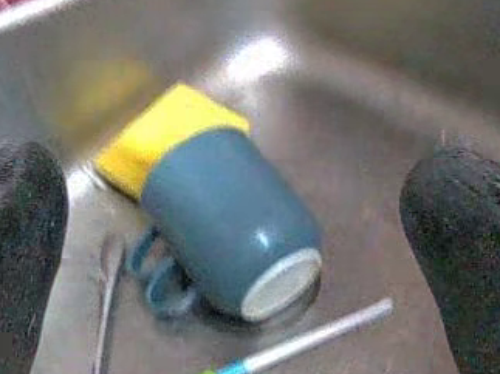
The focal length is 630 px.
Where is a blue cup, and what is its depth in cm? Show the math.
Location: (239, 231)
Opposite edges: (231, 129), (231, 314)
Size in the image = 314 - 129 = 185 px
Real size ≈ 11.0 cm
Depth = focal length × real size / size in the image = 630 × 11.0 / 185 = 37.5 cm
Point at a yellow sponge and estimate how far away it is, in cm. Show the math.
Location: (183, 112)
Opposite edges: (103, 174), (218, 104)
Size in the image = √((218 - 103)² + (174 - 104)²) = 135 px
Real size ≈ 9.9 cm
Depth = focal length × real size / size in the image = 630 × 9.9 / 135 = 46.2 cm
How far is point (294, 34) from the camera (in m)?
0.504
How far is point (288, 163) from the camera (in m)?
0.453
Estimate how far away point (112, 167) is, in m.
0.438
